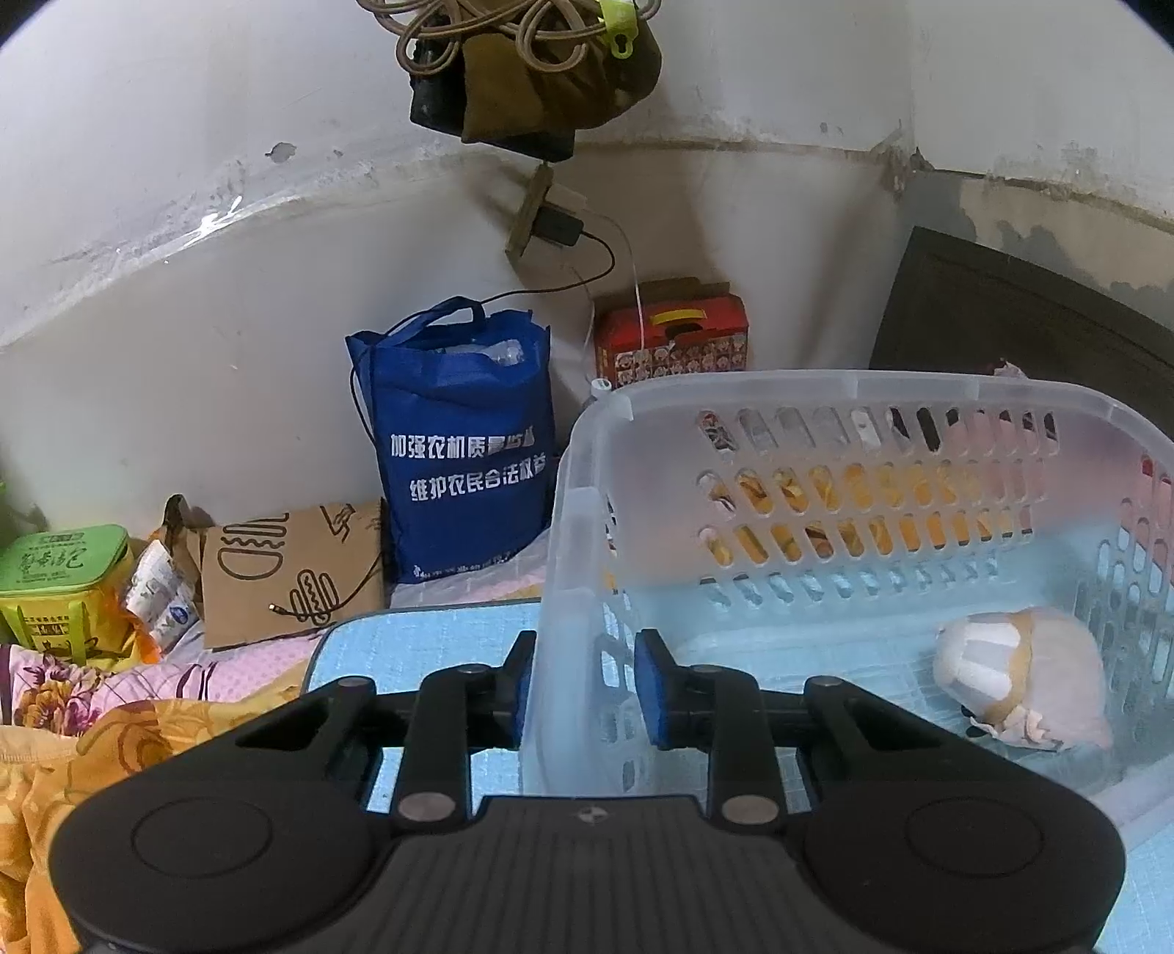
**Across, is the blue bag bigger than 39 cm? True or false?**
False.

**I'm curious how long the blue bag is. (Unit: centimetres) Round it. Tell me briefly.**
At its longest, the blue bag measures roughly 38 cm.

**Let me check the distance from the blue bag near (462, 428) to the red box near (690, 336). (Unit: centimetres) Round it. Tell me briefly.**
Going straight from the blue bag near (462, 428) to the red box near (690, 336) covers 41 cm.

**depth of the blue bag
(Unit: centimetres) Round it. Tell me briefly.**
In camera coordinates, the blue bag has a depth of 67 cm.

